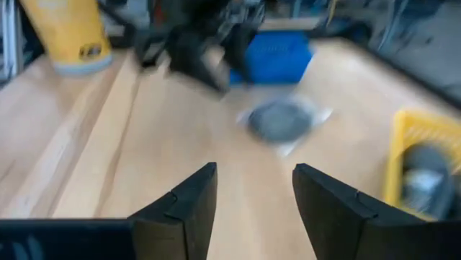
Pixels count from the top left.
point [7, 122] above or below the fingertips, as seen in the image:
above
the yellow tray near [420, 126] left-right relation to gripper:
right
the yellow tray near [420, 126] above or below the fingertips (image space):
above
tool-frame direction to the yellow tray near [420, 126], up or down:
down
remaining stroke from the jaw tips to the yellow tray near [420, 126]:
14 cm
